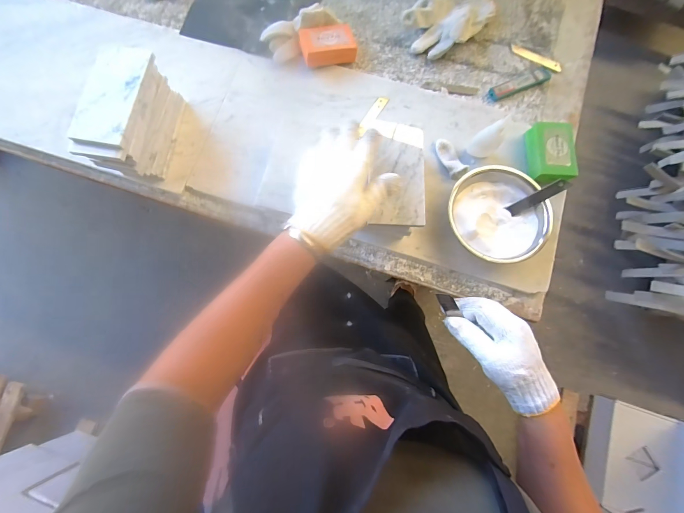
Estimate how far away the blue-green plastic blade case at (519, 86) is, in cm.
52.1
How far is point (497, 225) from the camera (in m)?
0.433
